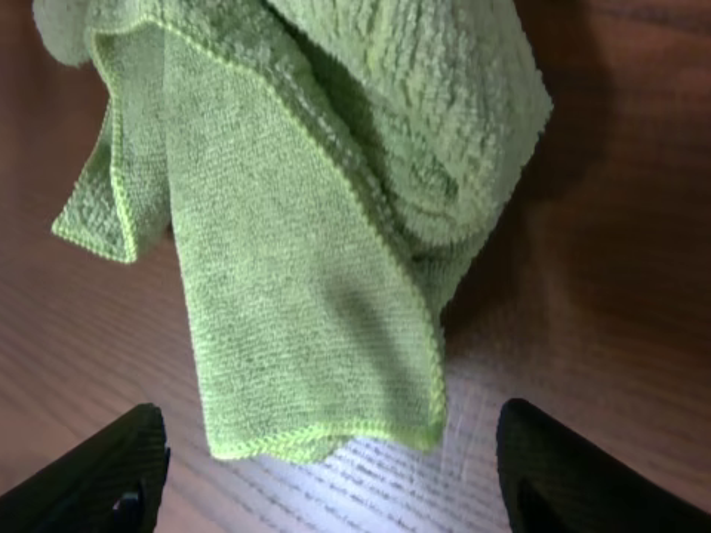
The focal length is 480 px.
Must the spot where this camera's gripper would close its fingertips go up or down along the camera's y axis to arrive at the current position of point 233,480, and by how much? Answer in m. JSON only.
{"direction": "down", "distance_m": 0.044}

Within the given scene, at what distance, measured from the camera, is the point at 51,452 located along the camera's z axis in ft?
0.692

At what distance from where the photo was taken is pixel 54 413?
210 millimetres

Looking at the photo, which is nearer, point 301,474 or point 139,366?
point 301,474

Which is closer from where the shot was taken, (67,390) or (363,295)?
(363,295)

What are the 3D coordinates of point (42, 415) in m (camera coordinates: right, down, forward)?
(-0.146, 0.069, 0.213)

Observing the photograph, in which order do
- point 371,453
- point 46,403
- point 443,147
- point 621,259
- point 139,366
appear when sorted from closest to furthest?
point 443,147
point 621,259
point 371,453
point 139,366
point 46,403

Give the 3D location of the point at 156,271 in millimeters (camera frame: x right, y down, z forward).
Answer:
(-79, 2, 185)

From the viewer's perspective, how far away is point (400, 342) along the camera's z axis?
108 millimetres

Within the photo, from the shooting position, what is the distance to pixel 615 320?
5.02 inches

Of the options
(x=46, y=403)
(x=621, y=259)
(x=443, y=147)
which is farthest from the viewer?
(x=46, y=403)

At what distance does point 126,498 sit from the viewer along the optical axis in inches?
3.19

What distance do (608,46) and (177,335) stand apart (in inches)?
6.57

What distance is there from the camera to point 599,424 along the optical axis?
0.129 metres

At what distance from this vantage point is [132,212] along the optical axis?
151mm

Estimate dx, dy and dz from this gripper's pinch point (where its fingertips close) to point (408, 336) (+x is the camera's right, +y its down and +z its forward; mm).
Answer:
(18, -19, 12)

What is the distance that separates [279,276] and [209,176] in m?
0.034

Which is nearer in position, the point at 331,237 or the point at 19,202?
the point at 331,237

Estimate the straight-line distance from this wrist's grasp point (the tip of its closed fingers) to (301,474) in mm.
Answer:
78

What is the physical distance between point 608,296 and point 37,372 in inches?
9.21

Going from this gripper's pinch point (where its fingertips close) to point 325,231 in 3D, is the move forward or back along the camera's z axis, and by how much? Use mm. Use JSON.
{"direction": "forward", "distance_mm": 17}

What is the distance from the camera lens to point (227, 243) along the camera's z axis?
0.130 meters

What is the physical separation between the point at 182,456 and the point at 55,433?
0.076 metres

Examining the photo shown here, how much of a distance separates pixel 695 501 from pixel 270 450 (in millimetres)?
108

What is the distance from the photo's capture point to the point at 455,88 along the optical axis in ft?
0.292

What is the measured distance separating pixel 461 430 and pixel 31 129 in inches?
8.84

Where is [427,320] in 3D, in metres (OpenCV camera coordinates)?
(0.015, 0.012, 0.104)
